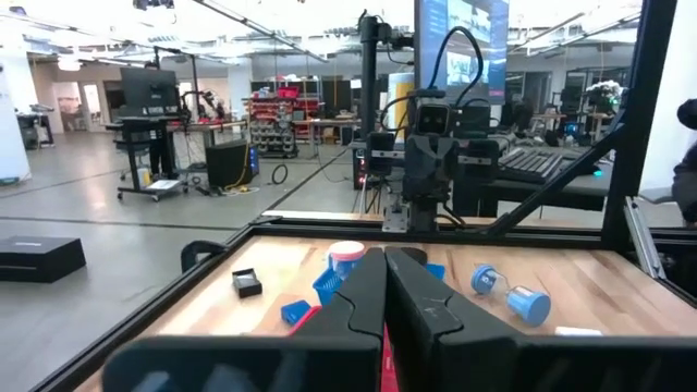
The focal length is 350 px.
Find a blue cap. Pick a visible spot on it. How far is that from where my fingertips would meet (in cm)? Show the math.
Where the fingertips would meet: pixel (384, 260), depth ≈ 11.0 cm
Blue cap: pixel (482, 284), depth ≈ 51.1 cm
Ahead = object depth - fingertip depth = 51.1 - 11.0 = 40.1 cm
Right of the fingertips ≈ 18.1 cm
Down from the fingertips ≈ 10.5 cm
Straight-line distance = sqrt(ahead^2 + right^2 + down^2) = sqrt(40.1^2 + 18.1^2 + 10.5^2) = 45.2 cm
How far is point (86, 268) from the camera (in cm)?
247.3
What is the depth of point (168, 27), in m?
4.838
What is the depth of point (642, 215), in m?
0.619
